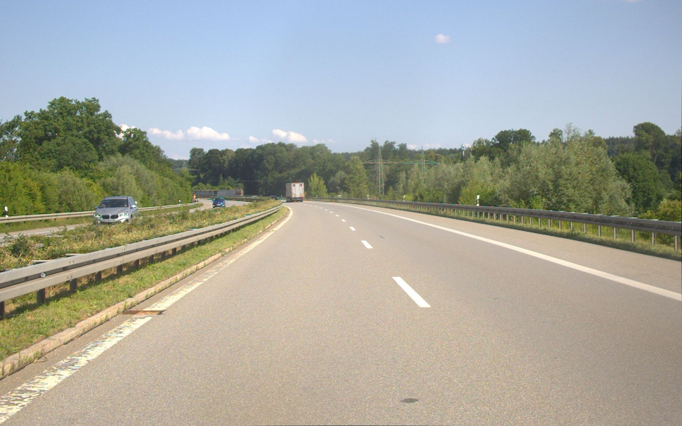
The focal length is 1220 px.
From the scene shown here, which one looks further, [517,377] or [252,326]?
[252,326]

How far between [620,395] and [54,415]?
423 centimetres

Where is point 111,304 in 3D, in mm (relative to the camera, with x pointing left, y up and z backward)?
(2967, -1240, -15899)

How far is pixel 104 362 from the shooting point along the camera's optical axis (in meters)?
11.3

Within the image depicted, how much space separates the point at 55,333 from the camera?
12.4m

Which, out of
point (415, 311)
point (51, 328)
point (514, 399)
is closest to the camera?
point (514, 399)

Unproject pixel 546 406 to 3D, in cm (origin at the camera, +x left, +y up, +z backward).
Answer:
(-150, -142, -880)

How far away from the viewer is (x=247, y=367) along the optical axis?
1081cm

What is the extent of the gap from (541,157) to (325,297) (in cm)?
6023

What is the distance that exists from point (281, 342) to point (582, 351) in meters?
3.09

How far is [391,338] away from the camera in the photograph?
42.8ft

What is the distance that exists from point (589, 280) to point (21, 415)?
44.5 feet

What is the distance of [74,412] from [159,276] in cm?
1245

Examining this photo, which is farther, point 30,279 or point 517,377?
point 30,279

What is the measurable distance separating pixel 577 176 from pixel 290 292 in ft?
182

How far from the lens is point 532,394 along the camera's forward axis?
9.32 metres

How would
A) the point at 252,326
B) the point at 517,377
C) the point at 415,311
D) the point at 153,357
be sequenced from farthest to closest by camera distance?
the point at 415,311, the point at 252,326, the point at 153,357, the point at 517,377

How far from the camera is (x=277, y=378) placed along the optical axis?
33.5ft

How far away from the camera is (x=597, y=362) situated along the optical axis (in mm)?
11055

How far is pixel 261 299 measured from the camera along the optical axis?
59.3 ft

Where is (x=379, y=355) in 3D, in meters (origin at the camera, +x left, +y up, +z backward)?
(-0.39, -1.39, -11.60)

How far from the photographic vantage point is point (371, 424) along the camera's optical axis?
814 cm

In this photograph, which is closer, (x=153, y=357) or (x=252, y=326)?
(x=153, y=357)
